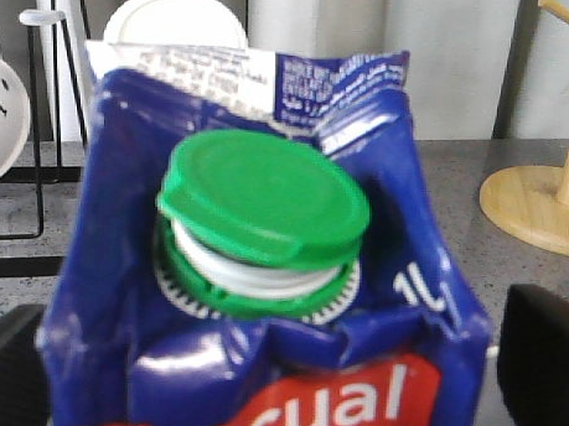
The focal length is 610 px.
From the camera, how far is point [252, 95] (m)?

0.117 m

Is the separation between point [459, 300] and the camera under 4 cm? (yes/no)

No

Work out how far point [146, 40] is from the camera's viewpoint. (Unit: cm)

31.2 cm

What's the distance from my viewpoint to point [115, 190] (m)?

0.090 m

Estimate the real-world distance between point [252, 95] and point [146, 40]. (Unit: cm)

21.7 cm

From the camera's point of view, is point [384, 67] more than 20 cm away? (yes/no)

No

